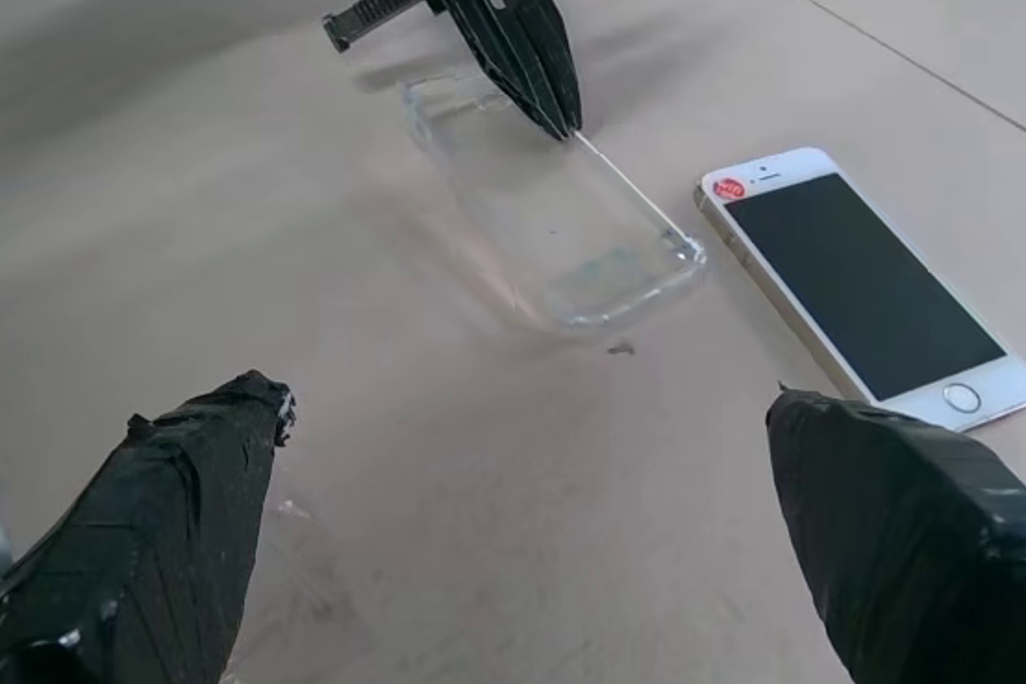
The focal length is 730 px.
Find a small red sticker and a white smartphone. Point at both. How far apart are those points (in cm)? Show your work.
Small red sticker: pixel (728, 190), depth ≈ 25.9 cm
White smartphone: pixel (889, 332), depth ≈ 22.5 cm
Gap across the image ≈ 6.4 cm
Depth gap = 25.9 - 22.5 = 3.4 cm
Straight-line distance = √(gap across the image² + depth gap²) = √(6.4² + 3.4²) = 7.2 cm
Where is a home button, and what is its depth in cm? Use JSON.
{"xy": [963, 399], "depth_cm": 21.2}
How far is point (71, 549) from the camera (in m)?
0.060
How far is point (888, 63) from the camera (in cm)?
30.2
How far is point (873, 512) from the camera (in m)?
0.075
